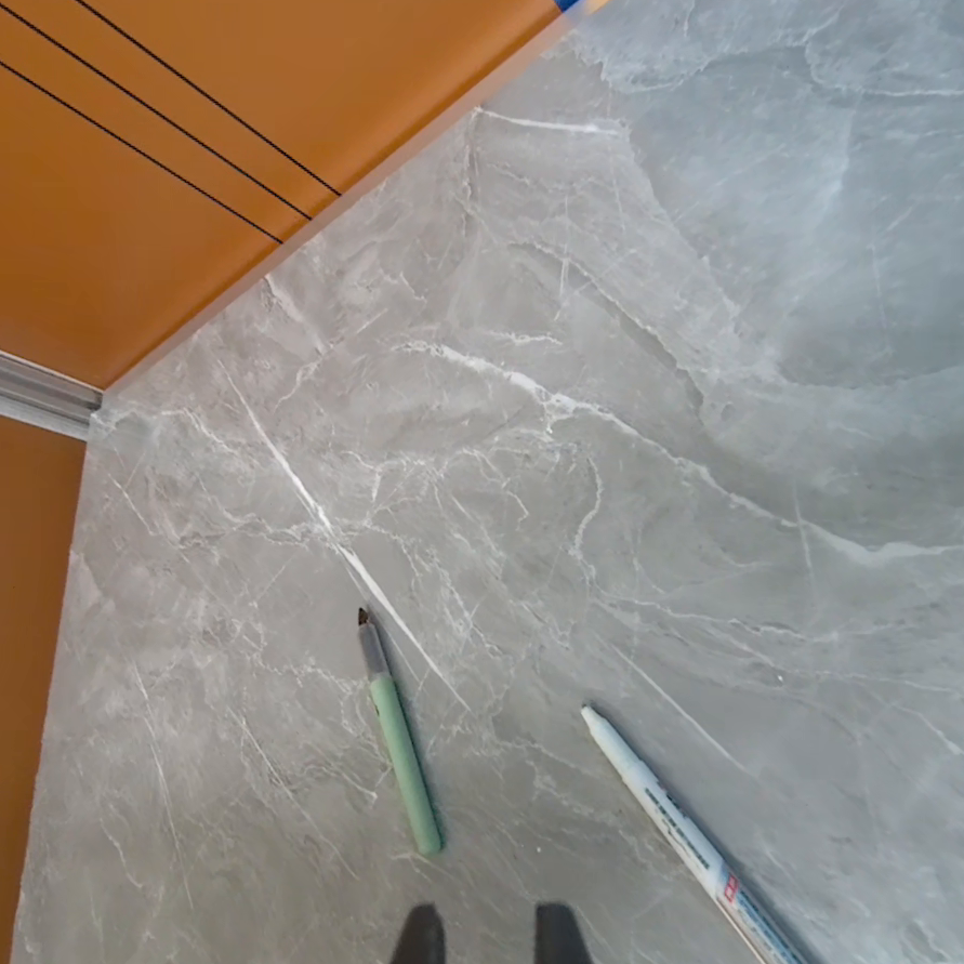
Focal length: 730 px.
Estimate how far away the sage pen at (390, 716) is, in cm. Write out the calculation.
Actual span ≈ 12.3 cm
Edges: (358, 610), (432, 855)
Span in the image = √((432 - 358)² + (855 - 610)²) = 256 px
Distance from the camera = focal length × actual span / span in the image = 730 × 12.3 / 256 = 35.1 cm
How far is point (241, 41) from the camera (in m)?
0.426
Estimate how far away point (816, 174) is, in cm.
27.7
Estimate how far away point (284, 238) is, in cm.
56.5
